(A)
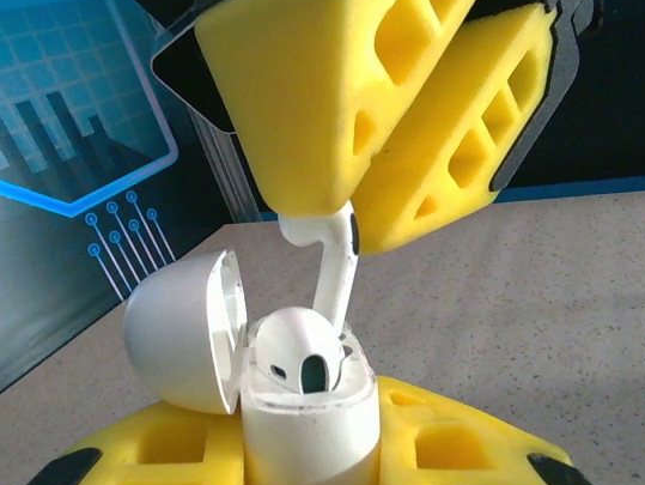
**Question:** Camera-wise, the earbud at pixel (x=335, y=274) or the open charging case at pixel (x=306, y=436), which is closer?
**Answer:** open charging case

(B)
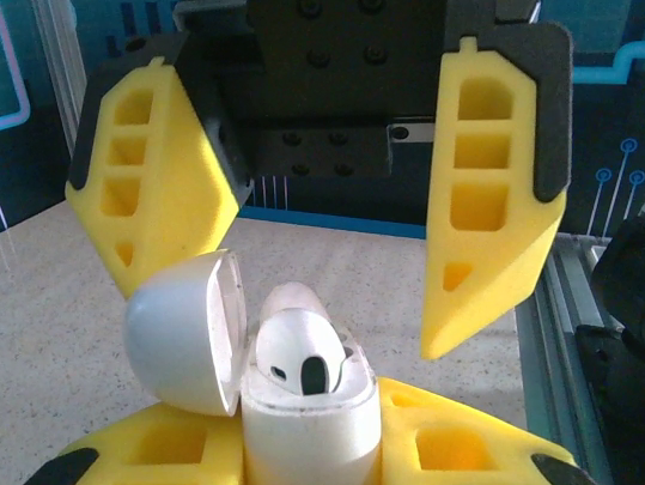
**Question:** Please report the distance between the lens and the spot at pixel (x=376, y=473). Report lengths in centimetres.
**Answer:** 6.5

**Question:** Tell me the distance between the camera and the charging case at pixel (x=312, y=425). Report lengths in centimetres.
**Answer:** 5.9

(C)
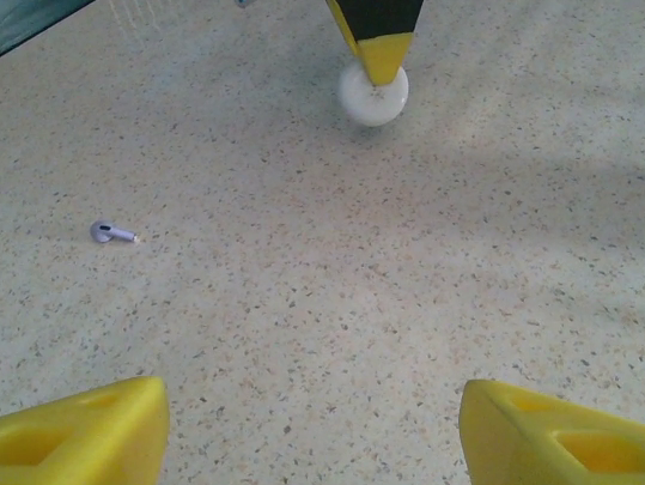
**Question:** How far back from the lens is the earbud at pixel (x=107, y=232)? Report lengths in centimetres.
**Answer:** 31.2

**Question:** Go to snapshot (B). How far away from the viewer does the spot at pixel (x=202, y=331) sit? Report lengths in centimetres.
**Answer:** 6.1

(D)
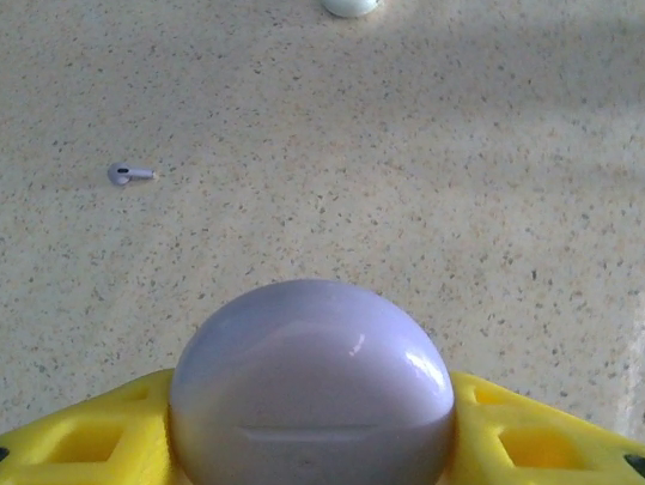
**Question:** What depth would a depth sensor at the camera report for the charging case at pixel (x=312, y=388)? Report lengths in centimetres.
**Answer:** 6.8

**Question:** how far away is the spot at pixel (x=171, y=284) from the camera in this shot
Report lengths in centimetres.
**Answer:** 29.5

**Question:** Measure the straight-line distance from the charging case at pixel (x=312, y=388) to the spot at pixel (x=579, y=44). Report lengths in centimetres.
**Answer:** 34.6

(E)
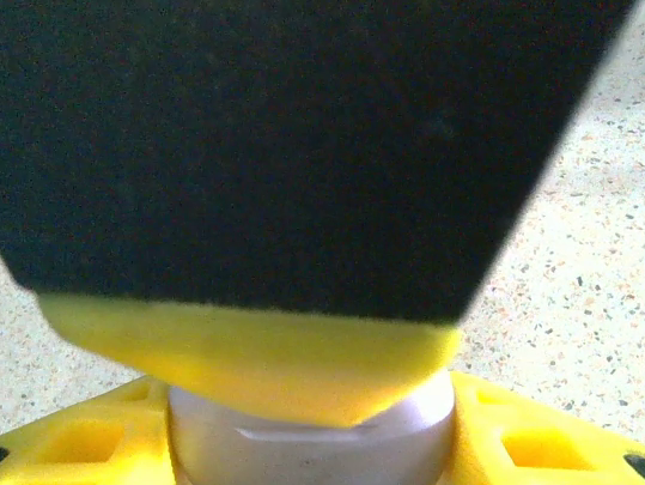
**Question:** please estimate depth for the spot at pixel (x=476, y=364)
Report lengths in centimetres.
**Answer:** 26.2

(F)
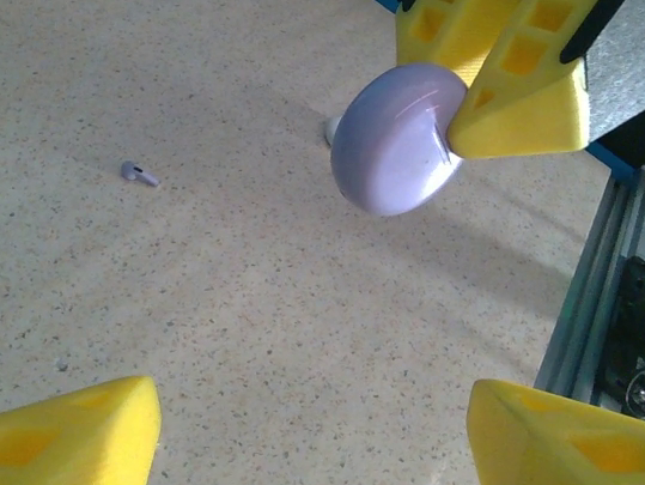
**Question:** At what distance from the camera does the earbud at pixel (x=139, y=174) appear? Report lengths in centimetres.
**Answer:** 37.8

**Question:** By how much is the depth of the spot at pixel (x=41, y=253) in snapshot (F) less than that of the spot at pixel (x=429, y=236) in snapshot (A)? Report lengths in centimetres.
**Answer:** 22.9

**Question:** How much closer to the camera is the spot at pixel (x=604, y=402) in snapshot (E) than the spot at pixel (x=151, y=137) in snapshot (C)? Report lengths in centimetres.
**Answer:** 14.8

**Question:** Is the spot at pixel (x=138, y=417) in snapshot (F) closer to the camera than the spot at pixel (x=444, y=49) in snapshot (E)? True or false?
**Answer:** false

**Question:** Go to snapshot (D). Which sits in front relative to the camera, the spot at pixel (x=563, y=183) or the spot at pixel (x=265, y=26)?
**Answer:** spot at pixel (x=563, y=183)

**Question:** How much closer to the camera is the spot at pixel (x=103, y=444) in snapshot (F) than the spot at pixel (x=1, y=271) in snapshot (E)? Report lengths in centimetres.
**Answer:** 33.1

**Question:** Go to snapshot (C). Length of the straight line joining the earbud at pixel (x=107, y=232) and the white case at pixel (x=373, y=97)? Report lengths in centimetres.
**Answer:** 20.6

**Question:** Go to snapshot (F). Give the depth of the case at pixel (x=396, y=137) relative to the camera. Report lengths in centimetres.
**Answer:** 12.7

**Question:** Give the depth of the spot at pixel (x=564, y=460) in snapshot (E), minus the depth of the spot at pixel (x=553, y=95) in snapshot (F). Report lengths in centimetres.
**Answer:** -5.6

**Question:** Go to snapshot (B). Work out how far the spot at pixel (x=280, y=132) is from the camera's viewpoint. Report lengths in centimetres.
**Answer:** 15.4

